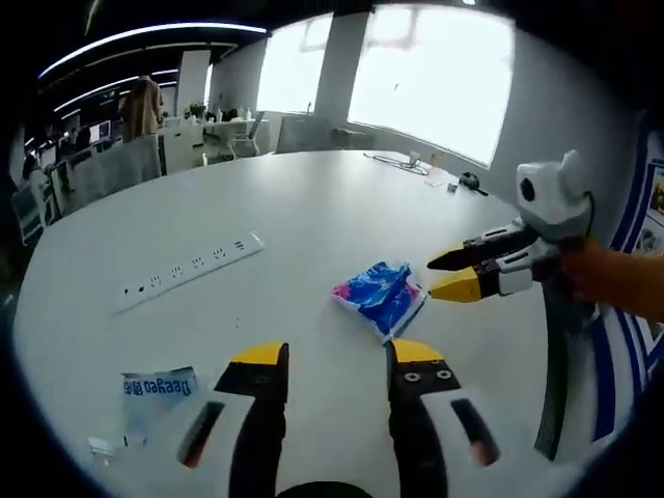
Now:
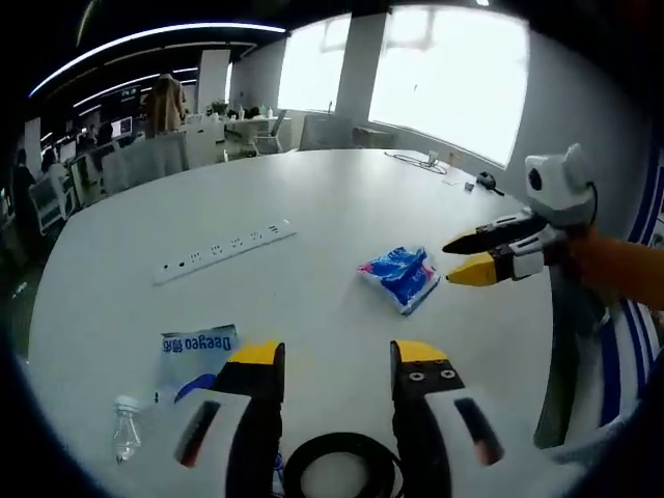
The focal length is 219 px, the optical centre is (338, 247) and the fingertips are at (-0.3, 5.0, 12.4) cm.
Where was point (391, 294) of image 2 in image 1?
[371, 322]
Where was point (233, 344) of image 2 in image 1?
[193, 388]
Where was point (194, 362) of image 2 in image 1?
[155, 407]
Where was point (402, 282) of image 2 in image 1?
[383, 307]
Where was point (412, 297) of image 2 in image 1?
[394, 324]
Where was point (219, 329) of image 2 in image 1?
[177, 372]
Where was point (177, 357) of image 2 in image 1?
[139, 400]
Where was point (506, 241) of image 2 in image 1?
[494, 255]
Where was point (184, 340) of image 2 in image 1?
[143, 383]
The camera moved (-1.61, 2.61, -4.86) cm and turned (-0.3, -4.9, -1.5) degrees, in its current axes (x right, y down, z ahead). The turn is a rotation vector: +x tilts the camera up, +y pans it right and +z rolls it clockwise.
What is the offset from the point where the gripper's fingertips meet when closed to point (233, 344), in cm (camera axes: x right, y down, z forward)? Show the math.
In image 1: (193, 388)
Lens distortion: too large to triangulate
Depth by eye ≈ 20.4 cm
Right of the camera ≈ -11.5 cm
Down from the camera ≈ 10.8 cm
From the fingertips = (right, down, depth) - fingertips = (-11.5, 10.8, 20.4) - (-0.3, 5.0, 12.4) = (-11.2, 5.8, 8.0) cm
Between the fingers? no
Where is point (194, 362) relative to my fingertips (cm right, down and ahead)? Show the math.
In image 1: (155, 407)
Lens distortion: too large to triangulate
Depth by eye ≈ 17.4 cm
Right of the camera ≈ -15.5 cm
Down from the camera ≈ 12.5 cm
From the fingertips = (right, down, depth) - fingertips = (-15.5, 12.5, 17.4) - (-0.3, 5.0, 12.4) = (-15.2, 7.5, 5.0) cm
Between the fingers? no
